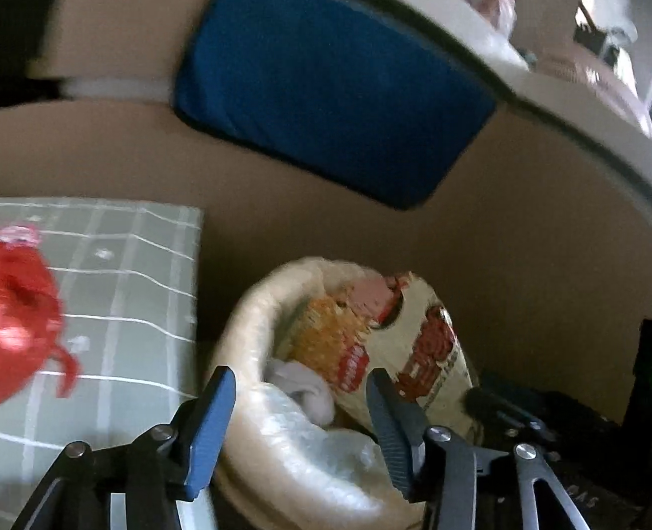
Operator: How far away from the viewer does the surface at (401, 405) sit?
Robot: 90 mm
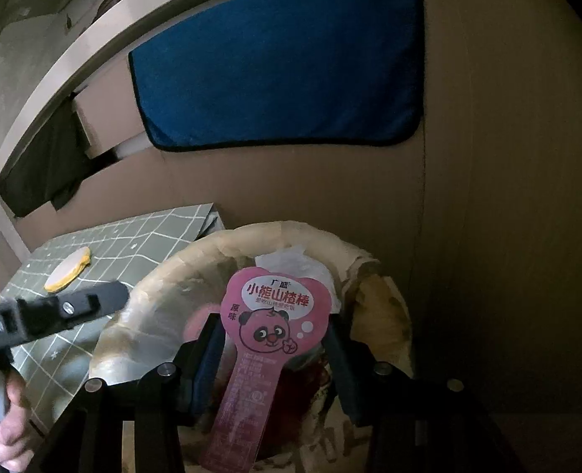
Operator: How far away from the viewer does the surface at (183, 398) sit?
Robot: 60 mm
